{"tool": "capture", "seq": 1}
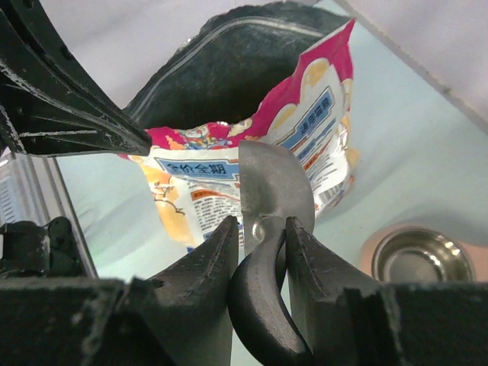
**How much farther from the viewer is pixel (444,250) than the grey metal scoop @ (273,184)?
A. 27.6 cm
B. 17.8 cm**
A

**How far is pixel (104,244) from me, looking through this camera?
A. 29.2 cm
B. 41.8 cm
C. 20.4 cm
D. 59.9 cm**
D

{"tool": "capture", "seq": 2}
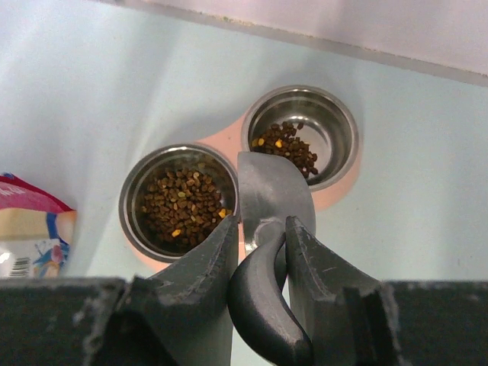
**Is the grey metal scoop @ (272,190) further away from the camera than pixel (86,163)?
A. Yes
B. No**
B

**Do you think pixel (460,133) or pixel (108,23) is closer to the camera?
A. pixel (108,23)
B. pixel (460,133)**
B

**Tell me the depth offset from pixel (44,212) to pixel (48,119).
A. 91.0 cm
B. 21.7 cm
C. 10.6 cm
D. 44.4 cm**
C

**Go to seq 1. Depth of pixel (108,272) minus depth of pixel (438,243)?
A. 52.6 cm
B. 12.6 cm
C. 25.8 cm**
B

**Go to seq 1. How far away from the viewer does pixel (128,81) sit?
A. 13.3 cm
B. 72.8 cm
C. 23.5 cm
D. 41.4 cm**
B

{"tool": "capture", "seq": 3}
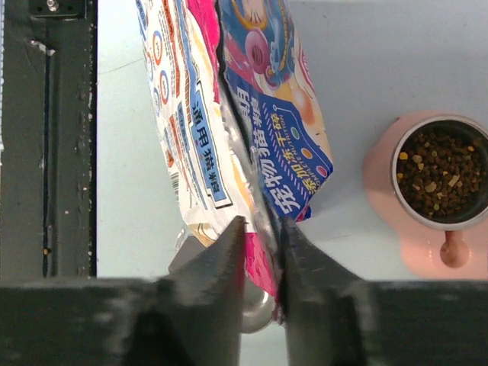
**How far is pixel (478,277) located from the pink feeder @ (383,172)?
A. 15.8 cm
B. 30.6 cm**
A

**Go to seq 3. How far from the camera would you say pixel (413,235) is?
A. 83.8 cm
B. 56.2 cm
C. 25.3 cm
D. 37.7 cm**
D

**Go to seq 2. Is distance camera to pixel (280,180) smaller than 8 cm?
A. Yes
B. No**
B

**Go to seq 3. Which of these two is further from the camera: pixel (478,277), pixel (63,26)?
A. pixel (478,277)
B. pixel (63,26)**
B

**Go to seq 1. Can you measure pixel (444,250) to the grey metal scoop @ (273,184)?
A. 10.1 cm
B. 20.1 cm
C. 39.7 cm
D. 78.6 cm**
C

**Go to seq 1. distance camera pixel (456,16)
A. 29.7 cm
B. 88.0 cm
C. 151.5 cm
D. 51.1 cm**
D

